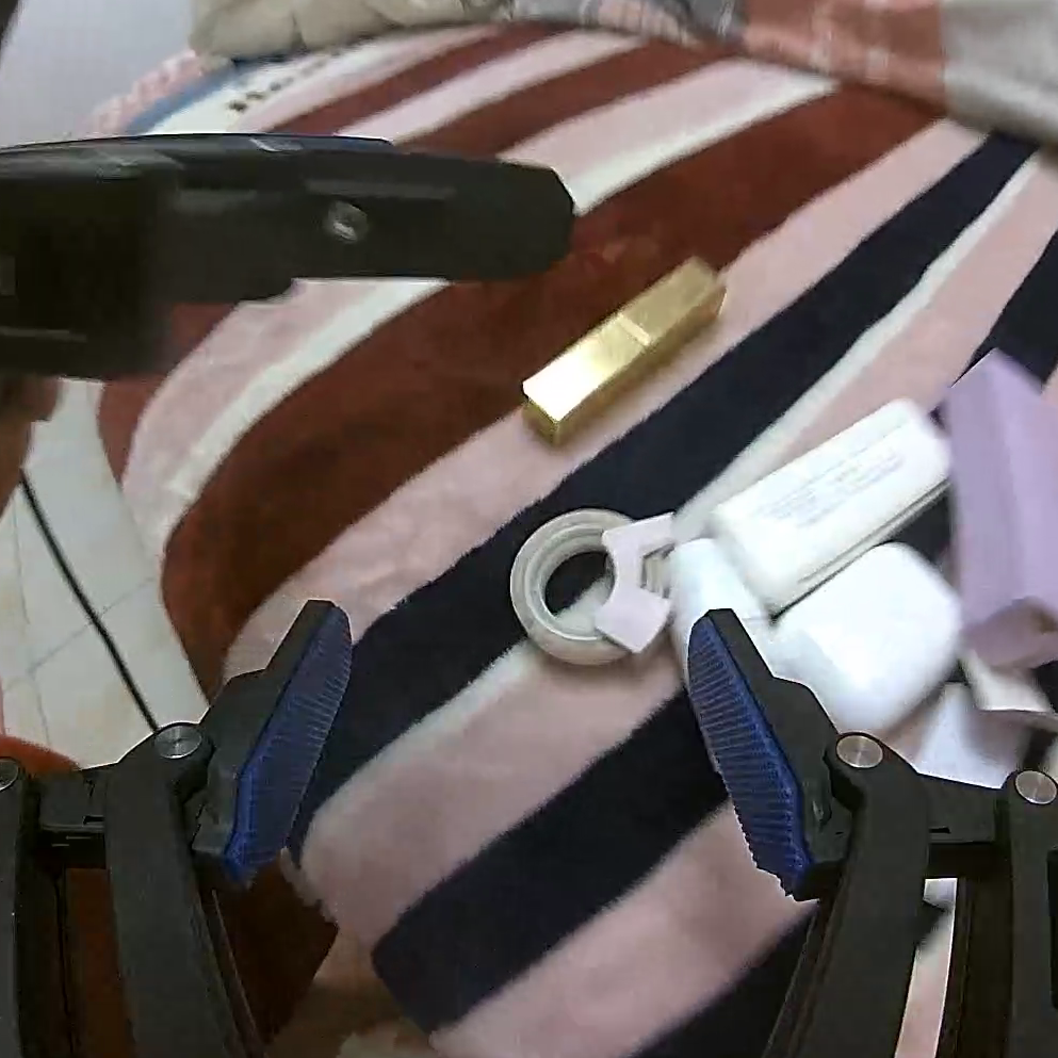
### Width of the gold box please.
My estimate is 0.9 inches.

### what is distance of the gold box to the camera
8.2 inches from the camera.

